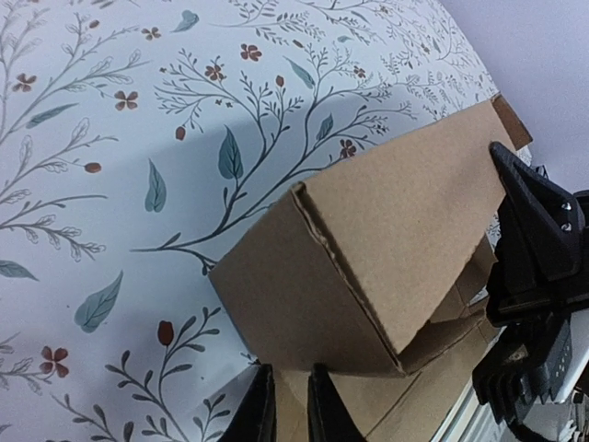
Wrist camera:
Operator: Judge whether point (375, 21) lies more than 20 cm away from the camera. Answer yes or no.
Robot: Yes
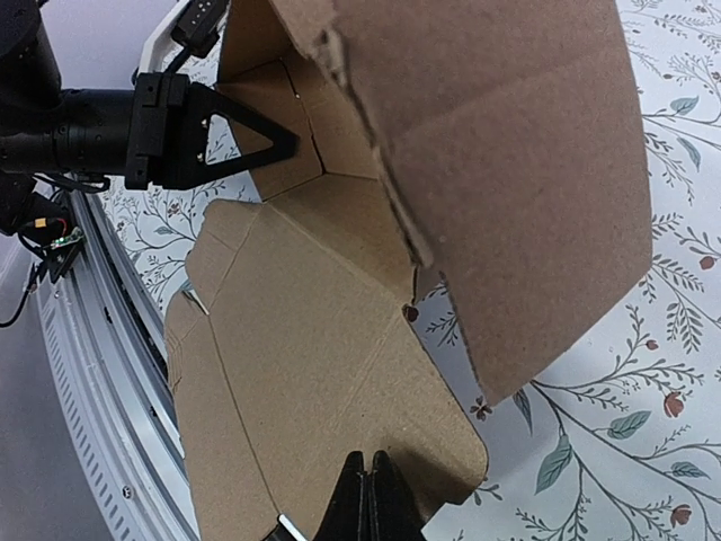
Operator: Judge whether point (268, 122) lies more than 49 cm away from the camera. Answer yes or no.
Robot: No
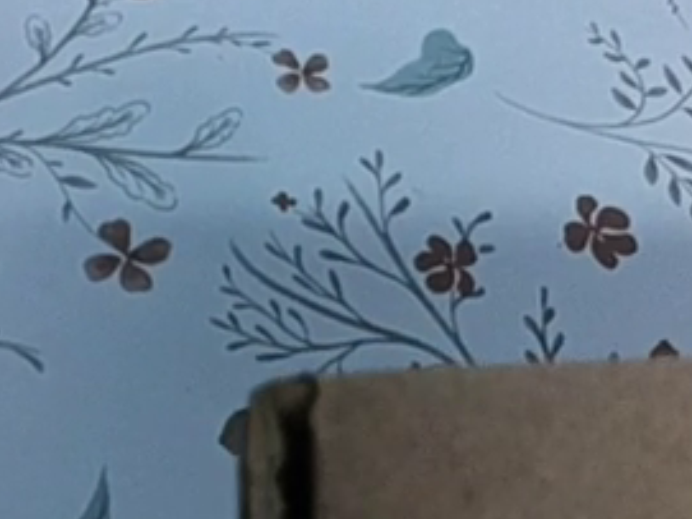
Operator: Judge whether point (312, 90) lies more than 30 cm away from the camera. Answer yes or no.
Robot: No
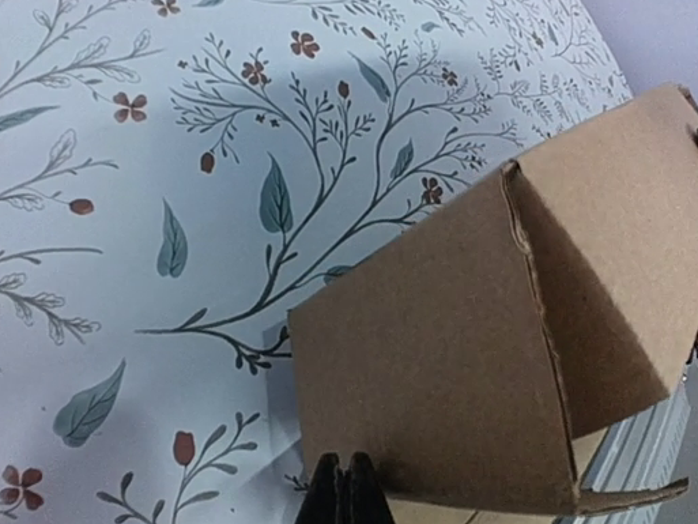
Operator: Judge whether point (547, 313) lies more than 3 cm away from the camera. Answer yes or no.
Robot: Yes
